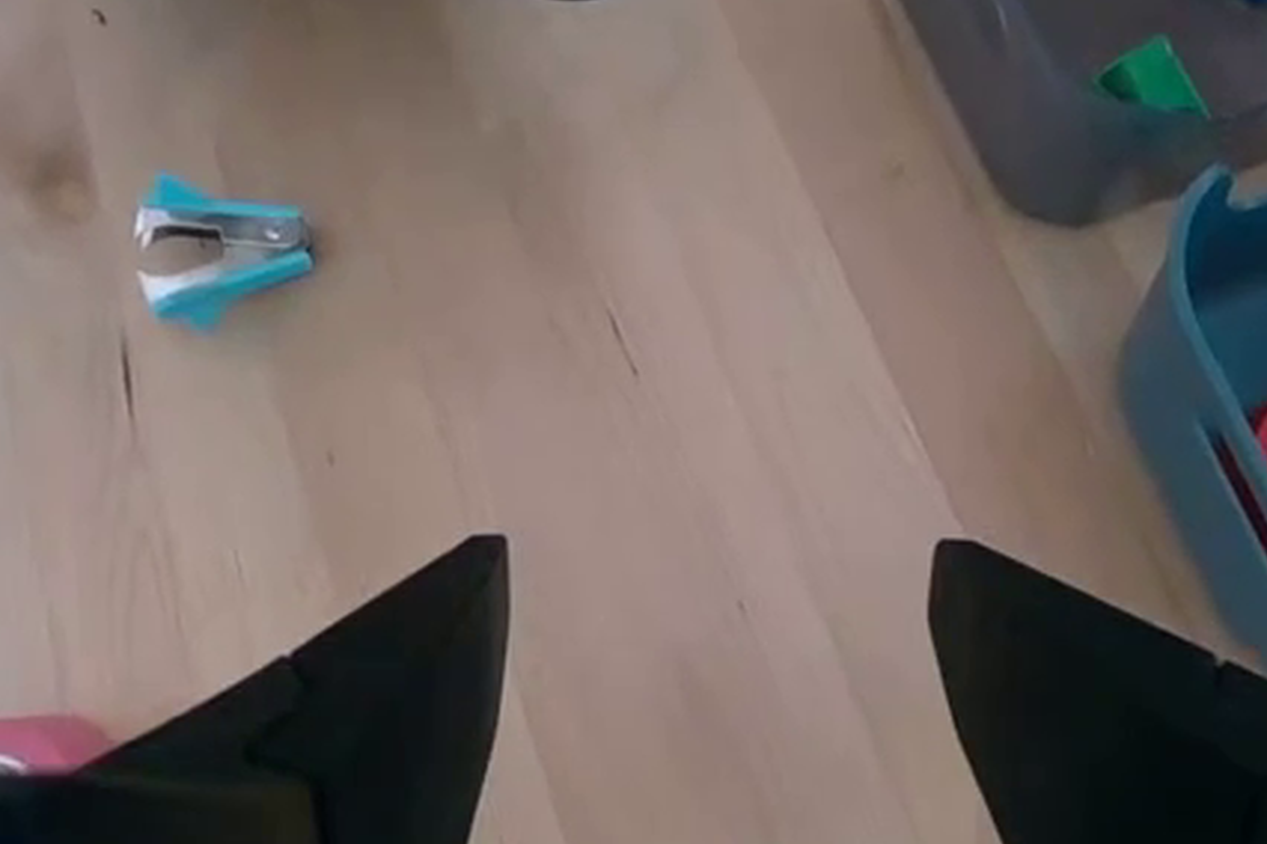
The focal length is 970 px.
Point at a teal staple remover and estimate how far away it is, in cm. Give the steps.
Location: (257, 230)
Edges: (202, 329), (234, 202)
Apparent size = sqrt((234 - 202)^2 + (329 - 202)^2) = 131 px
True size: about 4.5 cm
Distance = focal length * true size / apparent size = 970 * 4.5 / 131 = 33.3 cm
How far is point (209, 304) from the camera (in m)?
0.32
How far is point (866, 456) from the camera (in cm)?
29.3
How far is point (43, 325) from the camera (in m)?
0.34
